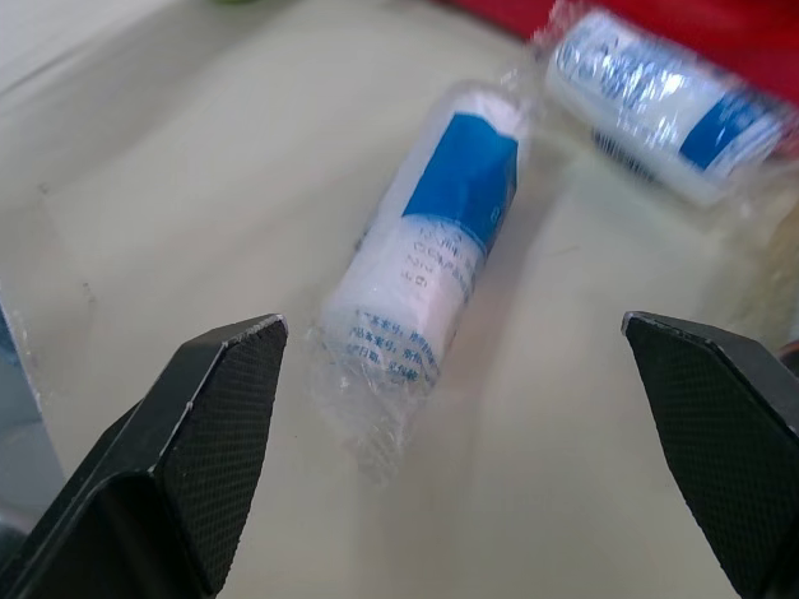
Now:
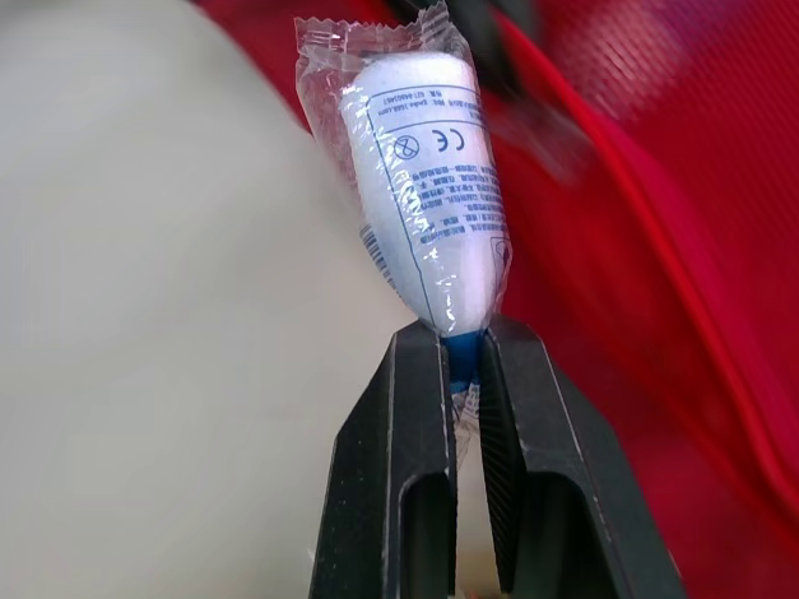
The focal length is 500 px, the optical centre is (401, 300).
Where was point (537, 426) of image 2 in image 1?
on the gripper
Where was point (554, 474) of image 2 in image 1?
on the gripper
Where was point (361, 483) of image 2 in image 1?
on the gripper
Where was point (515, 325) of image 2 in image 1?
on the gripper
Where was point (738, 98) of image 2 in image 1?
out of view
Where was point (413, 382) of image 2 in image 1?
on the gripper
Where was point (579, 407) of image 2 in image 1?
on the gripper
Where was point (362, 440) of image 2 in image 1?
on the gripper
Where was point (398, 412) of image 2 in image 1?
on the gripper
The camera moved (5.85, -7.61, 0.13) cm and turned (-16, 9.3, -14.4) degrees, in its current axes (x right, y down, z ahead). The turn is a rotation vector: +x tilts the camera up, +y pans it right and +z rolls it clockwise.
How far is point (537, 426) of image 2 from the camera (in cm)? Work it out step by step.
Same point in image 1: it moves with the camera, so can't triangulate
Estimated depth ~ 6.2 cm
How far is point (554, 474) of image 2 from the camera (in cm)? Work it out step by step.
Same point in image 1: it moves with the camera, so can't triangulate
Estimated depth ~ 5.7 cm
